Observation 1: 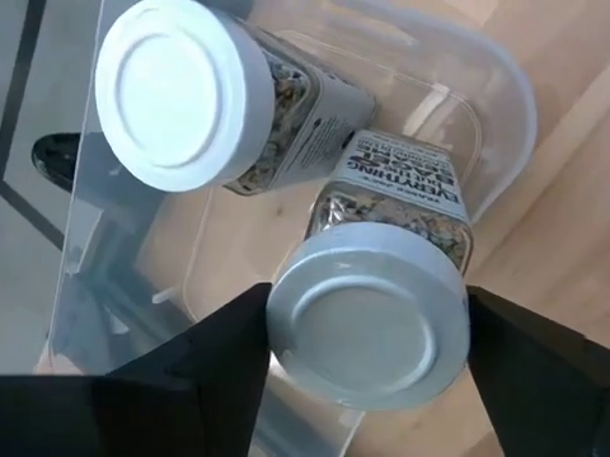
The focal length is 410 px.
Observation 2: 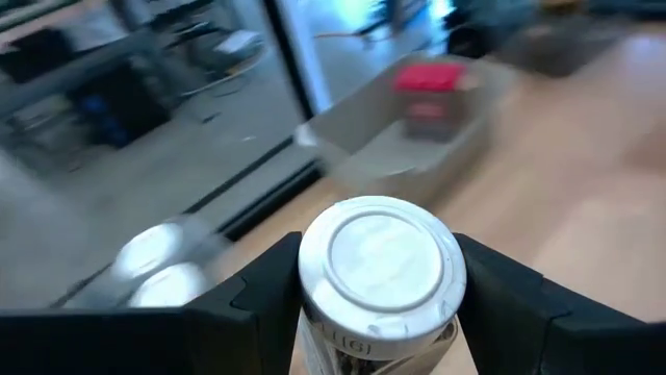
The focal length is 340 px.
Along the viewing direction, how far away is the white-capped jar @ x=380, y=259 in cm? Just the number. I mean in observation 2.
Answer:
8.7
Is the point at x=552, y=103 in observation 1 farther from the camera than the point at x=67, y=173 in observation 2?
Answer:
Nope.
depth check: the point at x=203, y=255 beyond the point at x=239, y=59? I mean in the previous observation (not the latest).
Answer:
Yep.
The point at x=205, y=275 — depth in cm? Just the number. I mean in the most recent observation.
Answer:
23.1
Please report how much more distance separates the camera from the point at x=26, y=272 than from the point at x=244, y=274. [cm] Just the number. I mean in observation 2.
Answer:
163.5
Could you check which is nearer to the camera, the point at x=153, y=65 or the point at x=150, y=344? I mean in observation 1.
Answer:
point at x=153, y=65
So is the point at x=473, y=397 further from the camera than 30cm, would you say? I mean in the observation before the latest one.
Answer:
Nope.
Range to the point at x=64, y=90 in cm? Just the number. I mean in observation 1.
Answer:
139.8
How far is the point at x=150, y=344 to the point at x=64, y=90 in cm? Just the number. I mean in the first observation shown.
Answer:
145.7
